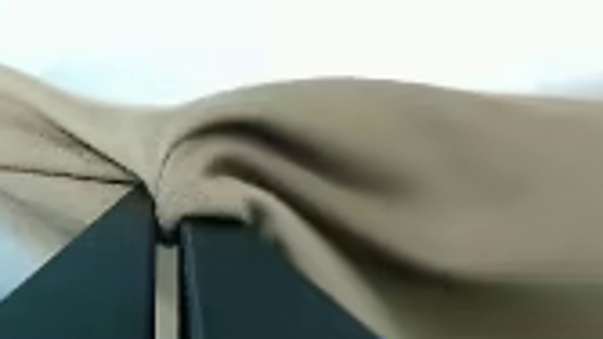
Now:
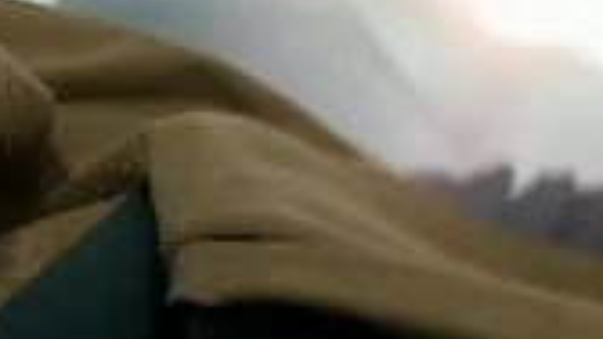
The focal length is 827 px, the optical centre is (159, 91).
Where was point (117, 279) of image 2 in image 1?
on the gripper
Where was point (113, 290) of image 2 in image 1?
on the gripper
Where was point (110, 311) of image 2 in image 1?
on the gripper
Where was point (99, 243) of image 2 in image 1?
on the gripper
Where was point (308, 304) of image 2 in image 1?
on the gripper
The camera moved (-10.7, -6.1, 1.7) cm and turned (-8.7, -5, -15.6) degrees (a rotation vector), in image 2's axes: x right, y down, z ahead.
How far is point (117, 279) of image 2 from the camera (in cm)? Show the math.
In image 1: it moves with the camera, so can't triangulate
Depth by eye ≈ 11.6 cm
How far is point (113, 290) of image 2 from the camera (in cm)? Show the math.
In image 1: it moves with the camera, so can't triangulate
Depth by eye ≈ 11.3 cm
